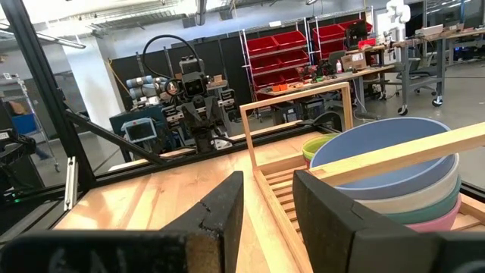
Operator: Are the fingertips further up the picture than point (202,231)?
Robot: Yes.
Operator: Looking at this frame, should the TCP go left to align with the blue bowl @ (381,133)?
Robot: no
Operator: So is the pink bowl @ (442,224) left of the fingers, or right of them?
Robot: Right.
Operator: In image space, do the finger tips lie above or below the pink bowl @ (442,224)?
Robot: In the image, the finger tips are above the pink bowl @ (442,224).
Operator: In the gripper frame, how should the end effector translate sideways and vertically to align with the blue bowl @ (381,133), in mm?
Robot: Go 173 mm to the right and 52 mm down.
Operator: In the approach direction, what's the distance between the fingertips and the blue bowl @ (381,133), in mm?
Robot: Roughly 211 mm ahead of the tips.
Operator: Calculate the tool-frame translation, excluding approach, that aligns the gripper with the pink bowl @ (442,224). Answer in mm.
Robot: The in-plane displacement from the gripper axis to the pink bowl @ (442,224) amounts to 176 mm to the right and 99 mm down.
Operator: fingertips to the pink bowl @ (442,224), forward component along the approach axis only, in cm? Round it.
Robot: Looks like 9 cm.
